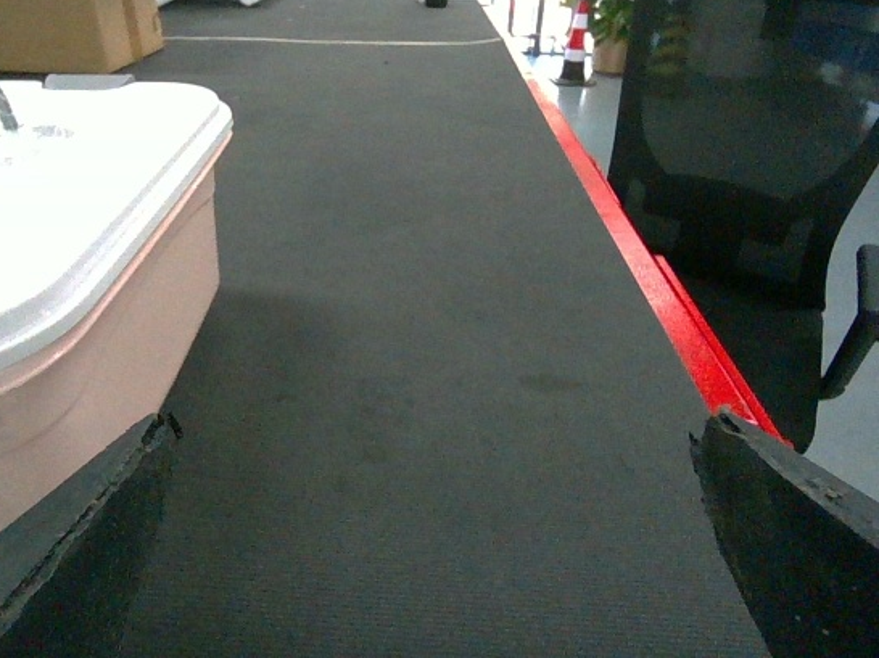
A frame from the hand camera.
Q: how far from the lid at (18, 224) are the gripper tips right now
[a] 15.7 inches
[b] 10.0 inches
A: [b]
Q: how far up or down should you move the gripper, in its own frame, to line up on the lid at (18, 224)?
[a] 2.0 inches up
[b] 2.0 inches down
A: [b]
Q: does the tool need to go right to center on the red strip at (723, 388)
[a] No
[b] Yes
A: [b]
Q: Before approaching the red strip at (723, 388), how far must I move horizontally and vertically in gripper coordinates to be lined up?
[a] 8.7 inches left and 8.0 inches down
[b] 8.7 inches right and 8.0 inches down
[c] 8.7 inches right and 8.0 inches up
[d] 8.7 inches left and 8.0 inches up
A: [b]
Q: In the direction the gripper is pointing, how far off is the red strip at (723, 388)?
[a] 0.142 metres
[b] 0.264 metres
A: [b]
